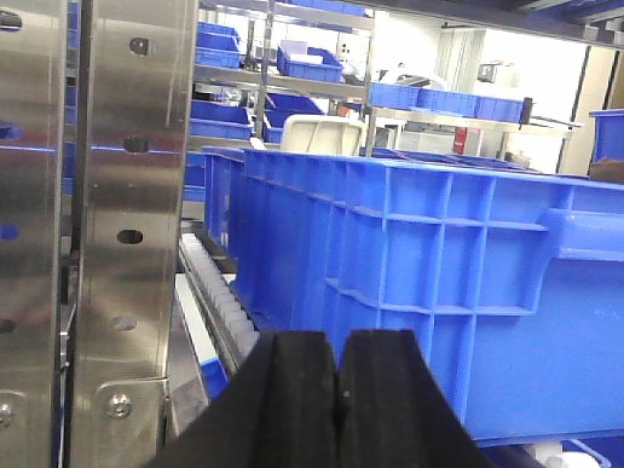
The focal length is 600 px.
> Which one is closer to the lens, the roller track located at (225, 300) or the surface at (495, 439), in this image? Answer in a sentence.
It looks like the surface at (495, 439) is nearer.
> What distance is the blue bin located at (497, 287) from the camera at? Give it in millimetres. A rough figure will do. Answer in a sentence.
I'd estimate 347 mm.
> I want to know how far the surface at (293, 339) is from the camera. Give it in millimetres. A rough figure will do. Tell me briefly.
Estimated at 109 mm.
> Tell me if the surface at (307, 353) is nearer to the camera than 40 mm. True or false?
False
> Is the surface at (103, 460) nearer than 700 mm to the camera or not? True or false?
True
